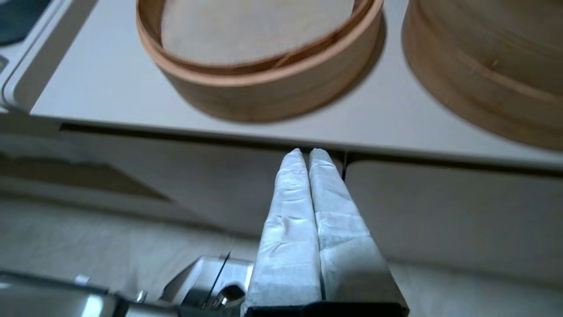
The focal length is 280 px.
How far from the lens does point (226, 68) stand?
232 millimetres

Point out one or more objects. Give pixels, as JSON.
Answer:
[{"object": "low basket", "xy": [264, 88]}]

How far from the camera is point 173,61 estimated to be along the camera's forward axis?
0.258 meters

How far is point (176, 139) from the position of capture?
32.6 cm
